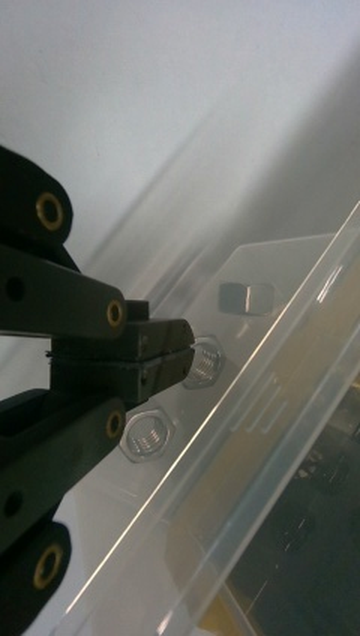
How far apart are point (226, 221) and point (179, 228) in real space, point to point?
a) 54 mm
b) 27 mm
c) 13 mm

b

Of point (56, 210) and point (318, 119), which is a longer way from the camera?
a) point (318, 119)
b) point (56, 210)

a

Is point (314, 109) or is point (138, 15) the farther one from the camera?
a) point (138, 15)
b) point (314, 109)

b

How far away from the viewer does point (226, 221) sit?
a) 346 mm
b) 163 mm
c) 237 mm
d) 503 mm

b

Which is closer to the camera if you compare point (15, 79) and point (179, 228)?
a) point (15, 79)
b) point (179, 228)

a

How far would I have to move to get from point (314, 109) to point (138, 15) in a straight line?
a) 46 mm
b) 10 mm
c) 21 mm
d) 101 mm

d

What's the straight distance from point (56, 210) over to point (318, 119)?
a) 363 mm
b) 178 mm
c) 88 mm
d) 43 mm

b

